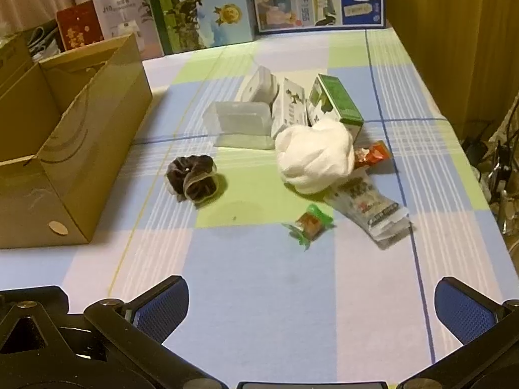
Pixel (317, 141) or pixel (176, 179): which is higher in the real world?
pixel (317, 141)
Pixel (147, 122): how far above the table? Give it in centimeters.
0.0 centimetres
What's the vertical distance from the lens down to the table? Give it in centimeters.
28.4 centimetres
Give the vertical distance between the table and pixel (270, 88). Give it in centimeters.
4.6 centimetres
